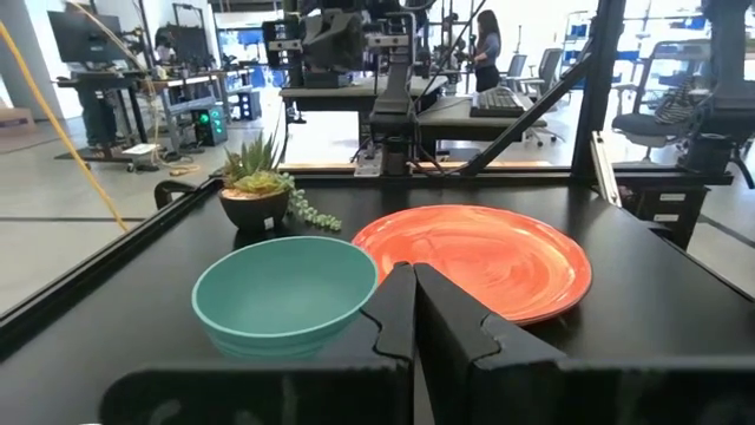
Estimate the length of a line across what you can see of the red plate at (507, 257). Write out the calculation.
True span: about 26.3 cm
Opposite edges: (373, 223), (587, 290)
Span in pixels = sqrt((587 - 373)^2 + (290 - 223)^2) = 224 px
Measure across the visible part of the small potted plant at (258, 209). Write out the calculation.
True span: about 10.9 cm
Opposite edges: (237, 227), (294, 181)
Span in pixels = sqrt((294 - 237)^2 + (227 - 181)^2) = 73 px
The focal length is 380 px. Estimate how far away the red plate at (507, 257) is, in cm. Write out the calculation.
Distance = focal length * true span / span in pixels = 380 * 26.3 / 224 = 44.6 cm
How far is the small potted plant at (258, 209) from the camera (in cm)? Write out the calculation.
Distance = focal length * true span / span in pixels = 380 * 10.9 / 73 = 56.7 cm
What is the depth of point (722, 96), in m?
0.69
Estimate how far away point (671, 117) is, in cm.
295.5
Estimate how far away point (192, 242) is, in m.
0.54
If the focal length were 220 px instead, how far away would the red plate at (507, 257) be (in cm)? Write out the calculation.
Distance = focal length * true span / span in pixels = 220 * 26.3 / 224 = 25.8 cm
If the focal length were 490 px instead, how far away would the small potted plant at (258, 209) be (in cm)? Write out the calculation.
Distance = focal length * true span / span in pixels = 490 * 10.9 / 73 = 73.2 cm
